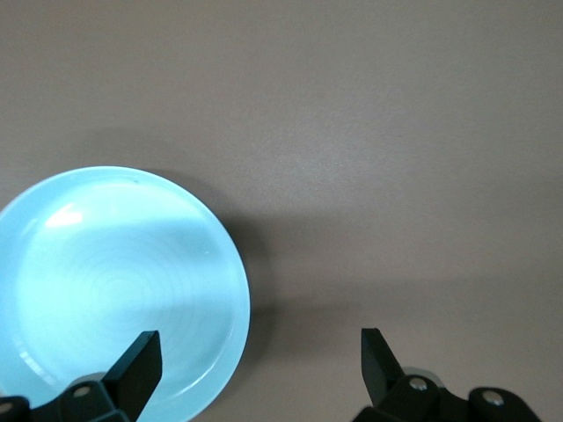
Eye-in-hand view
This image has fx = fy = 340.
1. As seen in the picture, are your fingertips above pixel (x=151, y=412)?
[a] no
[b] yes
b
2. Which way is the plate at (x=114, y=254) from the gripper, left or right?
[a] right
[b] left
b
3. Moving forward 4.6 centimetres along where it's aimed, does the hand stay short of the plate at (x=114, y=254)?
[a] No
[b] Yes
b
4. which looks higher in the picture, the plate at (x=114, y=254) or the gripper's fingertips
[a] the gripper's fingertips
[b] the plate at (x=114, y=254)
b
